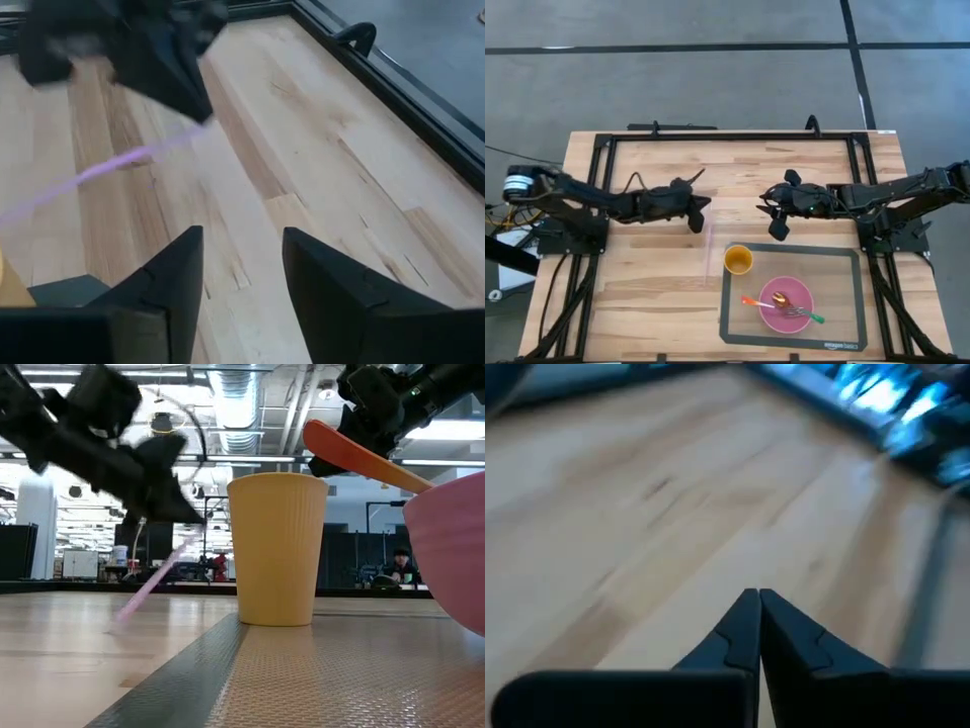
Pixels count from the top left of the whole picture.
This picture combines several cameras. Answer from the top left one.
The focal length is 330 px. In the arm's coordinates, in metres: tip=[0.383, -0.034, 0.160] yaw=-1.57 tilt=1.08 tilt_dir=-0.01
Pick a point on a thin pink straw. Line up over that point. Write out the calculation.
Thin pink straw: at (91, 173)
Going straight down, the gripper lands at: (222, 363)
Error right in the picture ≈ -0.134 m
Error up in the picture ≈ 0.179 m
Picture right, in the arm's axes = (cos(yaw), sin(yaw)) = (cos(-1.57), sin(-1.57)) = (0.001, -1.000)
Picture up, in the arm's axes = (-sin(yaw), cos(yaw)) = (1.000, 0.001)
Move = error right × picture right + error up × picture up = -0.134 × (0.001, -1.000) + 0.179 × (1.000, 0.001) = (0.179, 0.134) m
New position = tip + move = (0.383, -0.034) + (0.179, 0.134) = (0.562, 0.100) m
Length of the move = √(0.179² + 0.134²) = 0.224 m
Lined up before the move (within 0.02 m)? 0.224 ≥ 0.02, so no
